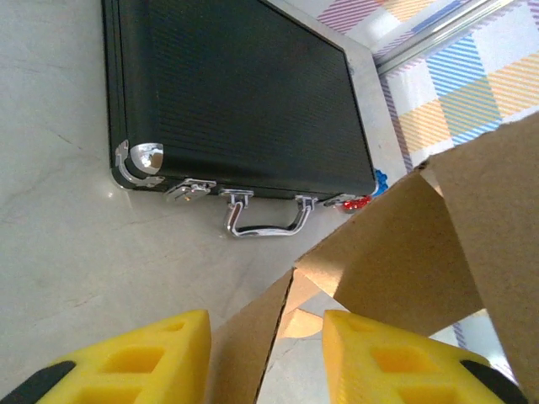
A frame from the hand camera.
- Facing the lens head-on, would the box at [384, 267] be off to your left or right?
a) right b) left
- b)
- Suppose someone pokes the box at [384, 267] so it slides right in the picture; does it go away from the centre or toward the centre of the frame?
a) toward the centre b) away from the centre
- b)
